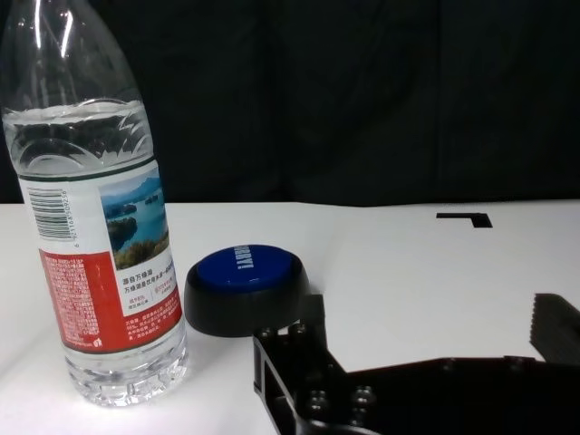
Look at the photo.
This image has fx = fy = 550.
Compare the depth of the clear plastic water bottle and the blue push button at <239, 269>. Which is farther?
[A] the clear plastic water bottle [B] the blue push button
B
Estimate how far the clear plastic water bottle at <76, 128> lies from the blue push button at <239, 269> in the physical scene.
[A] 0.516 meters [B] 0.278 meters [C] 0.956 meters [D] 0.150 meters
D
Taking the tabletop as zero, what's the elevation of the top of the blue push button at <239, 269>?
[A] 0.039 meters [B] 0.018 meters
A
